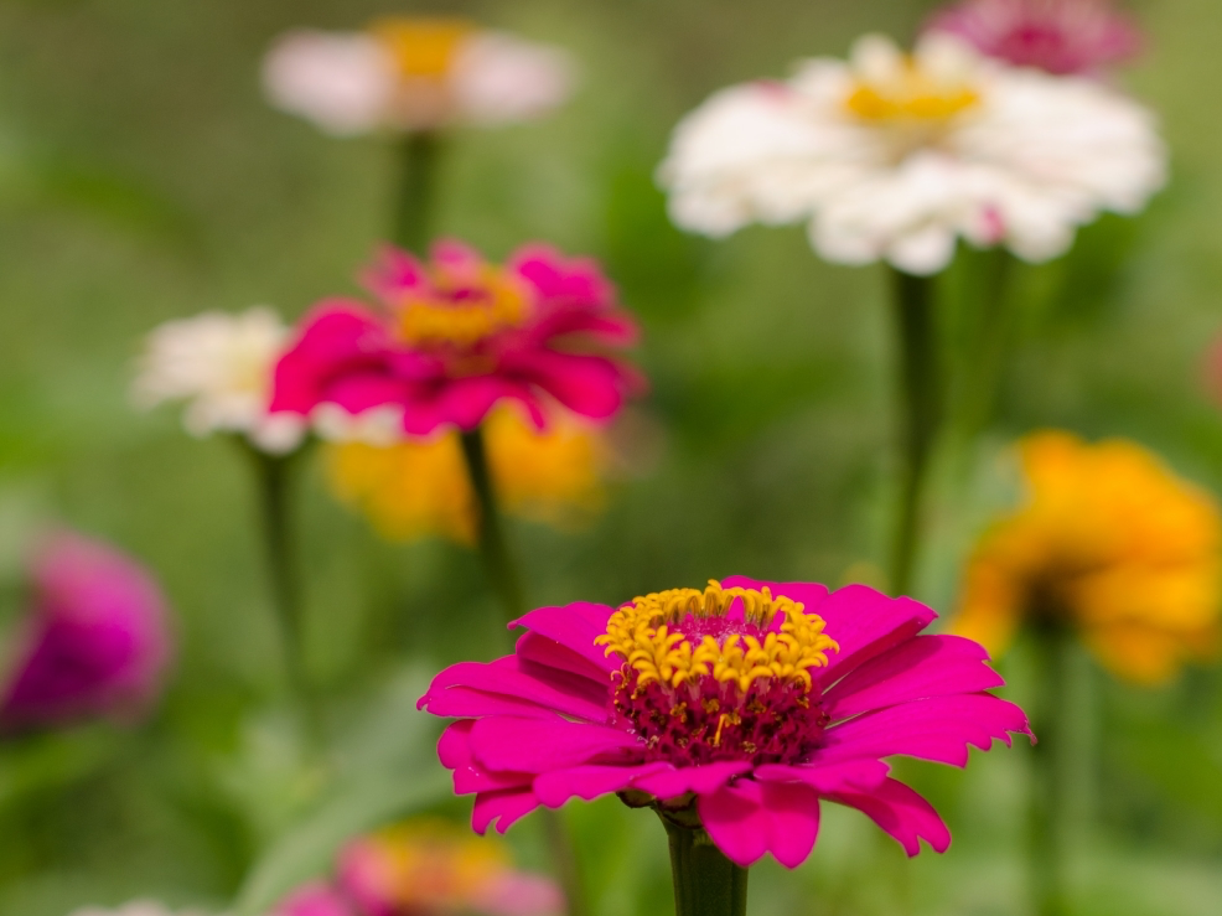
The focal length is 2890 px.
the white zinnia flower seen at column 916, row 156 actual length = 0.078 m
object width the green flower stem seen at column 912, row 415 = 0.006 m
farthest of the green flower stem seen at column 912, row 415 and the ring of yellow florets seen at column 718, row 673 = the green flower stem
